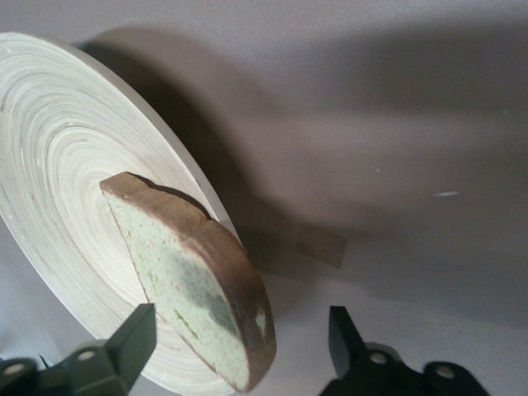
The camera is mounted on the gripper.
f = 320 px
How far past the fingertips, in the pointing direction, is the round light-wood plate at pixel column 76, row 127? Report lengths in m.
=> 0.070 m
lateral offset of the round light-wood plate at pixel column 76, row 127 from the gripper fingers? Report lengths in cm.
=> 12.1 cm left
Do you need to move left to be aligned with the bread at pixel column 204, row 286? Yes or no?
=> yes
